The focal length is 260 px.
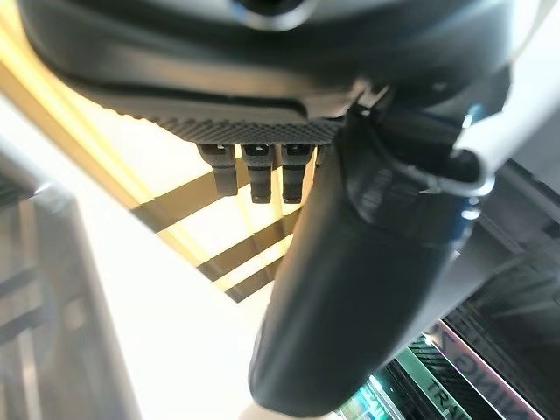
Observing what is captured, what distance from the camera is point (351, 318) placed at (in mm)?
70

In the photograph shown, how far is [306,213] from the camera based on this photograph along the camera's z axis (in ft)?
0.230

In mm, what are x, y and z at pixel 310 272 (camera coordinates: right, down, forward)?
(5, 13, 69)

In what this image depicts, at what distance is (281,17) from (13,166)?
1.629ft

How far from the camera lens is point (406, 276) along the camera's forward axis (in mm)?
60

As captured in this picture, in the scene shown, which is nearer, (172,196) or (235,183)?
(235,183)

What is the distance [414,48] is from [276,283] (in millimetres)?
68

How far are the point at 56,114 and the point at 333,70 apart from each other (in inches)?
25.71

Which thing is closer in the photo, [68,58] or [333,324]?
[68,58]

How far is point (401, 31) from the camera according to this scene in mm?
39

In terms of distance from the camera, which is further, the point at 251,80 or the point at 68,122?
the point at 68,122

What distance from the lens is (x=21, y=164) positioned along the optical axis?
14.72 inches

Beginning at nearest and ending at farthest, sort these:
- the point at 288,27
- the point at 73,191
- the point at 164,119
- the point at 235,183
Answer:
the point at 288,27 < the point at 164,119 < the point at 235,183 < the point at 73,191

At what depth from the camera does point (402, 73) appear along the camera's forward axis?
4.5cm

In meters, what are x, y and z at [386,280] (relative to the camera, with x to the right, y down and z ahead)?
(0.022, 0.014, 0.062)

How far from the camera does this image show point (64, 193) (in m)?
0.445

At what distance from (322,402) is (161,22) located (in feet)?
0.358

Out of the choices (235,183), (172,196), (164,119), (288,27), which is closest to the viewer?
(288,27)

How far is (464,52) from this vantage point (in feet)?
0.142

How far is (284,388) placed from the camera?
0.090 m

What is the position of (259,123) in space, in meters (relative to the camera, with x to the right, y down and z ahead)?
(-0.008, -0.024, 0.066)

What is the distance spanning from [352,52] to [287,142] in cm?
4.1

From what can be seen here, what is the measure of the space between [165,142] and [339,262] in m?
0.714
